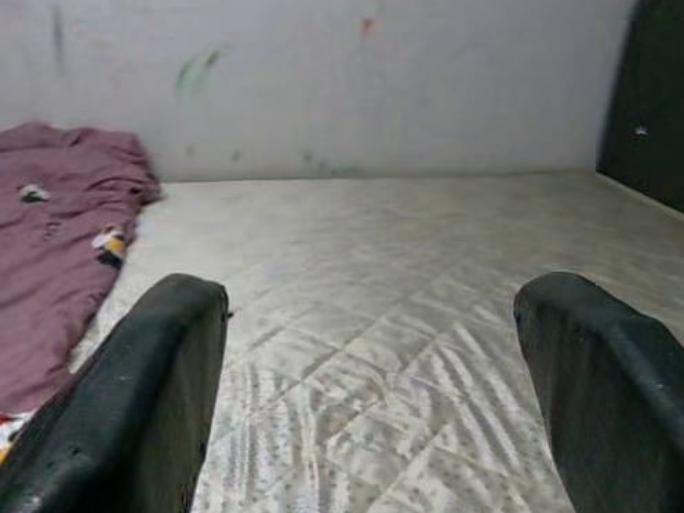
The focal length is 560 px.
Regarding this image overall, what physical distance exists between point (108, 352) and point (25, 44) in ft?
4.67

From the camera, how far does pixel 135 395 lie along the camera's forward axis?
0.06 meters

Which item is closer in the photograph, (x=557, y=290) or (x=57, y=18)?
(x=557, y=290)

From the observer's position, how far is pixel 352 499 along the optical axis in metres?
0.55

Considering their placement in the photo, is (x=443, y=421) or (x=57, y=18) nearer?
(x=443, y=421)

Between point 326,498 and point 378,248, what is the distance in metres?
0.59

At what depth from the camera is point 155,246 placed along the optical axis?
41.32 inches

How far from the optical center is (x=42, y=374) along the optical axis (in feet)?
2.19

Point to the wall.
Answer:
(305, 43)

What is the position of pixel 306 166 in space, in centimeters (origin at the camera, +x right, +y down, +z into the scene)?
(-9.2, -23.6, 145.9)

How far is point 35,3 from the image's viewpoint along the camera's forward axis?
1.20 meters

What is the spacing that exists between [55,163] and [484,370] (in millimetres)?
990

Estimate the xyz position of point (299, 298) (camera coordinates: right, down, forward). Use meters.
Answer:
(-0.067, 0.067, 0.892)

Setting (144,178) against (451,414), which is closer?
(451,414)

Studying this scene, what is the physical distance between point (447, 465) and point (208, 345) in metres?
0.56

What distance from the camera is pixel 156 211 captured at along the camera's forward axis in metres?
1.21

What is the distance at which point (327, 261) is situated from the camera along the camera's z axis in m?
1.02

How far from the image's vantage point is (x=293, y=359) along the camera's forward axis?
0.75m
